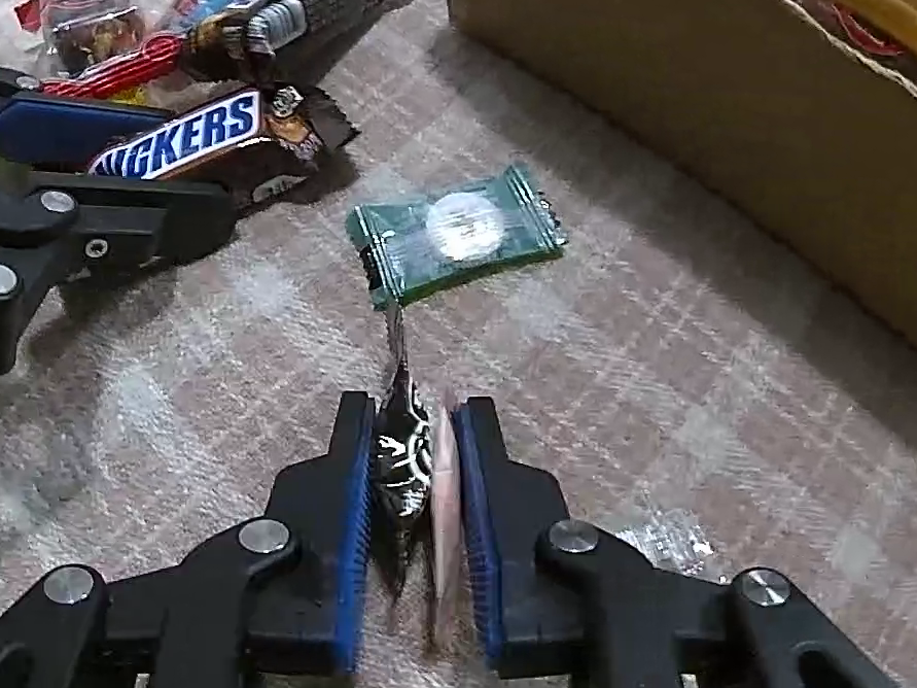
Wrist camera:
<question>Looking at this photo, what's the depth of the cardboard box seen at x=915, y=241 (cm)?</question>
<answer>10.2 centimetres.</answer>
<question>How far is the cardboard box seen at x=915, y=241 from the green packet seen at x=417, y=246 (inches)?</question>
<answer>4.4 inches.</answer>
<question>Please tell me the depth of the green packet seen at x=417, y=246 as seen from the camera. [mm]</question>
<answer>143 millimetres.</answer>
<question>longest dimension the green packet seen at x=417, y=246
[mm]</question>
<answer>46 millimetres.</answer>
